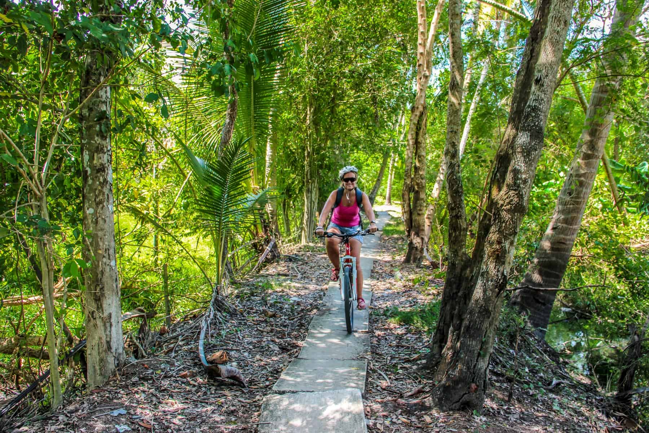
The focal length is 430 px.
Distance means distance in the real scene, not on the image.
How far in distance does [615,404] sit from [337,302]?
3660 millimetres

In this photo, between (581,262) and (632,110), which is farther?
(581,262)

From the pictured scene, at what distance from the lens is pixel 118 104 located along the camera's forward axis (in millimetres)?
5262

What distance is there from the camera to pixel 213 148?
7.19 meters

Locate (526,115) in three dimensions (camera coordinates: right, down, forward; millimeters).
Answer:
(1603, -801, 3387)

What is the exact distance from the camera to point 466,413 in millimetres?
3572

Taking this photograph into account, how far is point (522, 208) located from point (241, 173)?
141 inches

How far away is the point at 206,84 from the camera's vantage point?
688cm

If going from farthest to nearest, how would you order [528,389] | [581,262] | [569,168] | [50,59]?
[581,262]
[569,168]
[528,389]
[50,59]

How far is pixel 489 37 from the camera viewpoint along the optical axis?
8688mm

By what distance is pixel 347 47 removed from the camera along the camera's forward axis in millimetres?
11070

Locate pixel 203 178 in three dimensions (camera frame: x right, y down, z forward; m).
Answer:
(-1.56, -0.49, 5.50)

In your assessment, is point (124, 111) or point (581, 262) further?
point (581, 262)

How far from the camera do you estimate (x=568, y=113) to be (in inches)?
467

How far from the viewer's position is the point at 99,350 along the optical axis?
3.87 meters

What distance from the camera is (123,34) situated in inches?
116

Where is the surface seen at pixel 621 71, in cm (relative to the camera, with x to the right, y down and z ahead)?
(402, -196, 579)

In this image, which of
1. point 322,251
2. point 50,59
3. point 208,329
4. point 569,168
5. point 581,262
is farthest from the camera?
point 322,251

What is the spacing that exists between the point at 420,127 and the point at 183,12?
7072 millimetres

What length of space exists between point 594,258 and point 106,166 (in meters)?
7.36

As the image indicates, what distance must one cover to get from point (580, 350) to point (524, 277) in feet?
6.09

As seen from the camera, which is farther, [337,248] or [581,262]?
[581,262]

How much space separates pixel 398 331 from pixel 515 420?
213 cm
